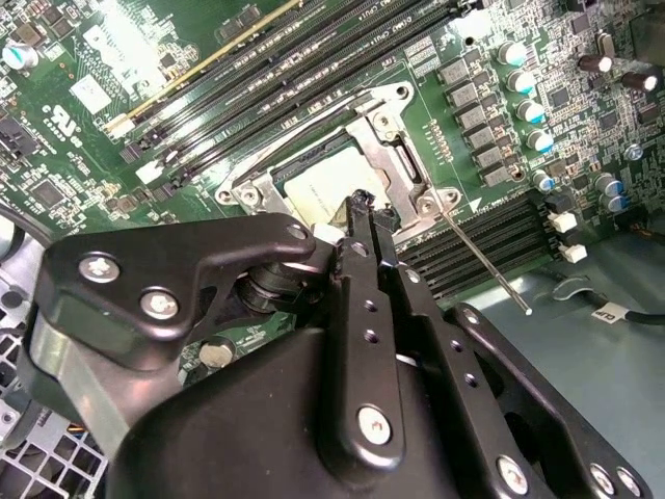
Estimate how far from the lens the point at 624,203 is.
19.3 cm

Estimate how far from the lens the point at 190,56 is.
16.6 cm

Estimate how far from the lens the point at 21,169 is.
19.0 cm

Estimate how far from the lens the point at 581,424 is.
9.0 cm

